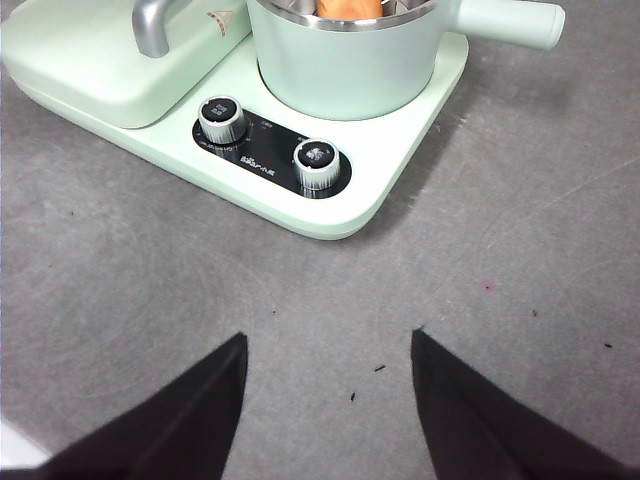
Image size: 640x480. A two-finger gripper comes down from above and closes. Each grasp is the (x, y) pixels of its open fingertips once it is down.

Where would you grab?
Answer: [[279, 170], [353, 168]]

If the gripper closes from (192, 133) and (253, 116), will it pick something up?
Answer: Yes

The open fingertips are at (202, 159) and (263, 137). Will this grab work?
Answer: No

